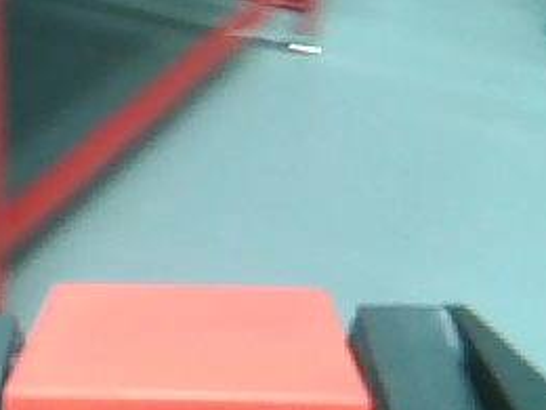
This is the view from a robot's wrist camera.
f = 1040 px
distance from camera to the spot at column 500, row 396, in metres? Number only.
0.100
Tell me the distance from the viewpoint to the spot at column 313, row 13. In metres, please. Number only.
2.601
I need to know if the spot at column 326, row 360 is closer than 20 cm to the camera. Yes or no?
yes
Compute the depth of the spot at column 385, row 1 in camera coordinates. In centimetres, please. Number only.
288.0
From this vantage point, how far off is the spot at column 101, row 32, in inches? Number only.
100.2
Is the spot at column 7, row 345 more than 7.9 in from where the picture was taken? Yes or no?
no
